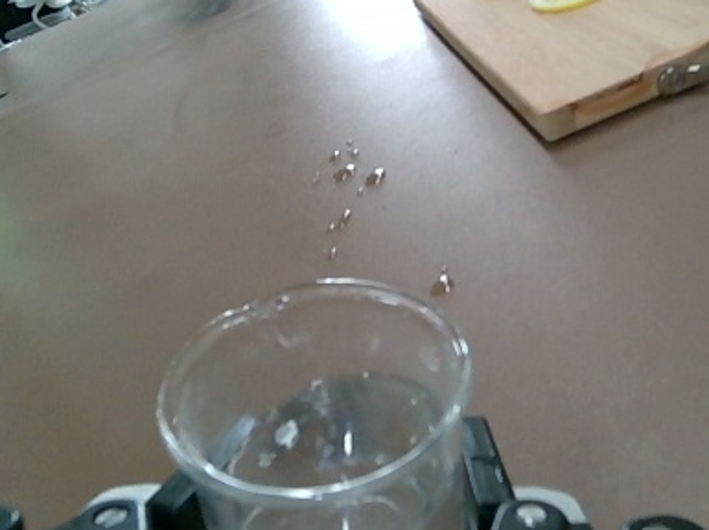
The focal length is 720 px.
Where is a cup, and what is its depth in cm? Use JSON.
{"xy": [312, 407], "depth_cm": 15.7}
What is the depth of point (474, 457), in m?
0.137
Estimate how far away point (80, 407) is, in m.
0.316
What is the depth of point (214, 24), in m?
0.927
